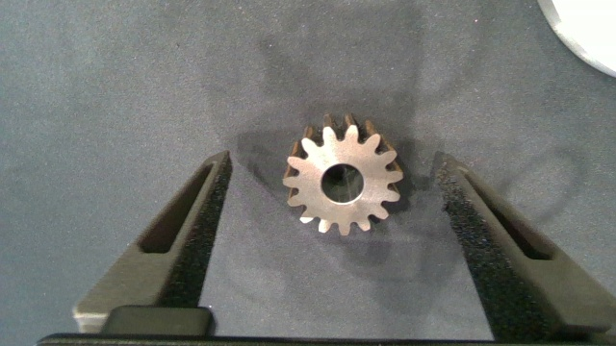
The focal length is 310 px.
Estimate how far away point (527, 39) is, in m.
0.115
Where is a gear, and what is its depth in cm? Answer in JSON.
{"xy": [343, 173], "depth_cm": 12.2}
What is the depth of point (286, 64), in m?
0.122
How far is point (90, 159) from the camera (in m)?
0.139
